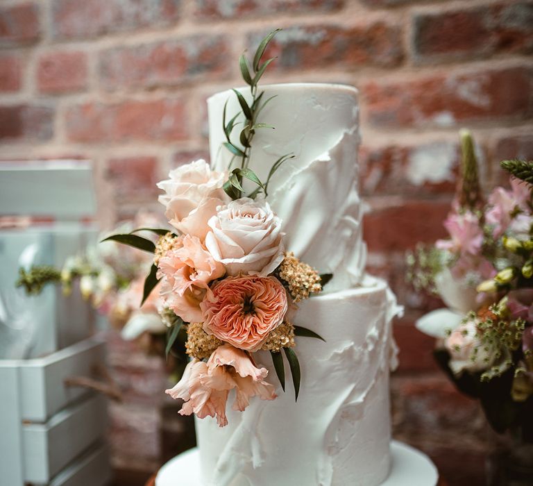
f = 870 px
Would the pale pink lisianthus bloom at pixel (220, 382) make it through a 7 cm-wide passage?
Nope.
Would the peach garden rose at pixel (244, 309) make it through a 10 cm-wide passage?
Yep.
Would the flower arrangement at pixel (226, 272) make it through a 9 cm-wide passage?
Nope.
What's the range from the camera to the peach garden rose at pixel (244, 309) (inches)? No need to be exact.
About 32 in.
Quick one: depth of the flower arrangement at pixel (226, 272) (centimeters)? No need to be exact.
About 82 cm.
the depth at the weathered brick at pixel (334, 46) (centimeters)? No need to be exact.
About 119 cm.
